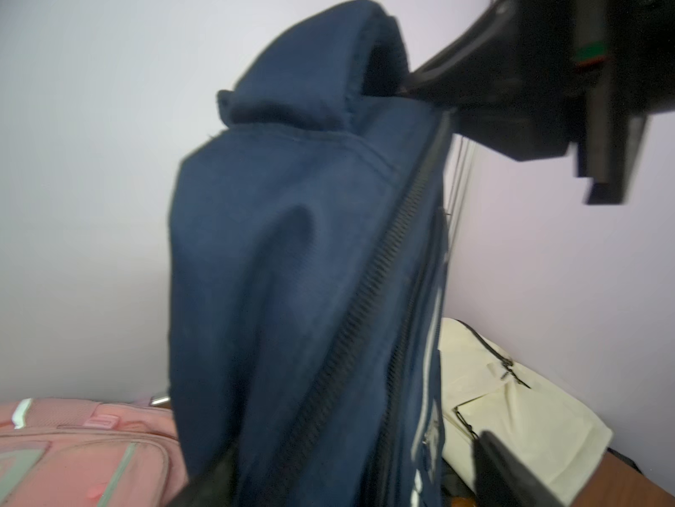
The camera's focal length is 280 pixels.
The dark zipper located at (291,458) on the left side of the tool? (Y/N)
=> Y
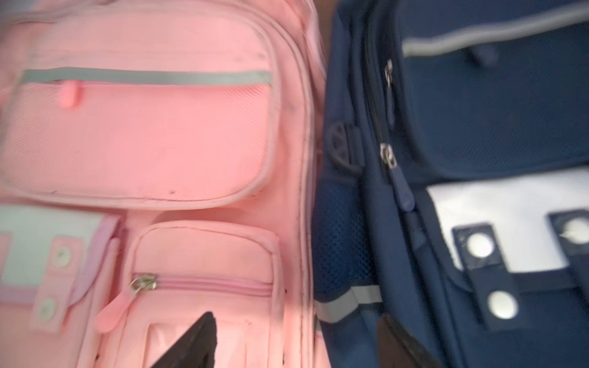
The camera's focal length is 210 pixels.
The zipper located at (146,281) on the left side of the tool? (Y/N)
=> Y
